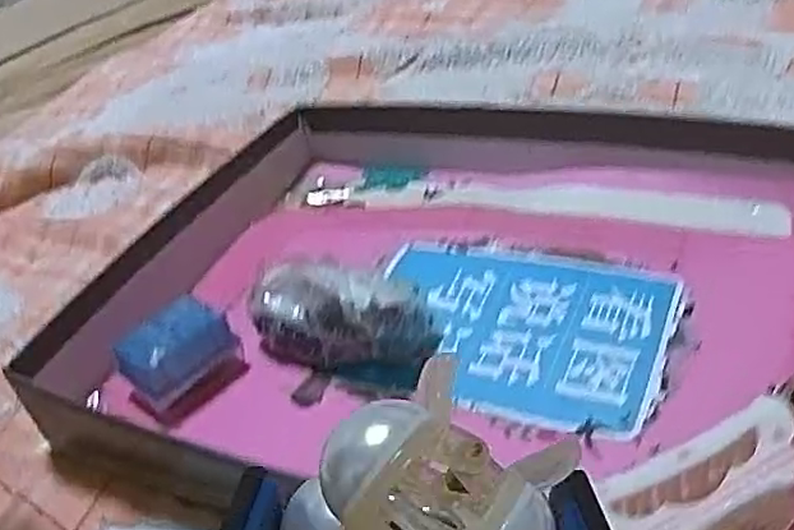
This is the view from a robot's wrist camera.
Prompt: In the camera image, which way should you not move to go from the cream-coloured hair clip toward the blue printed card at (538, 328), right or left?
a) right
b) left
Response: a

Prompt: To close the gap between the blue printed card at (538, 328) and the cream-coloured hair clip by moving only the cream-coloured hair clip, which way should the arm slide it in the image, left or right?
a) right
b) left
Response: b

